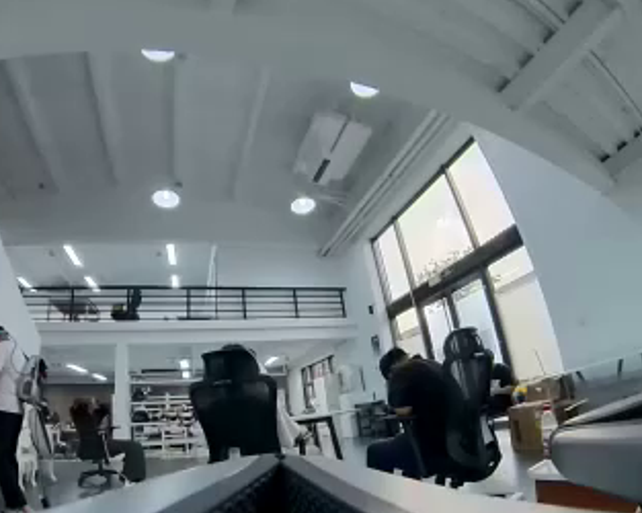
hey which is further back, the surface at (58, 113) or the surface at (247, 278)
surface at (247, 278)
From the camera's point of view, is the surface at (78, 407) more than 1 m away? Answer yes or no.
yes
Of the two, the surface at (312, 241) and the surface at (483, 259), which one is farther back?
surface at (312, 241)
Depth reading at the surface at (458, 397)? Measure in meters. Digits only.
1.54
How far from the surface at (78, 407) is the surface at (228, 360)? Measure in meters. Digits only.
3.38
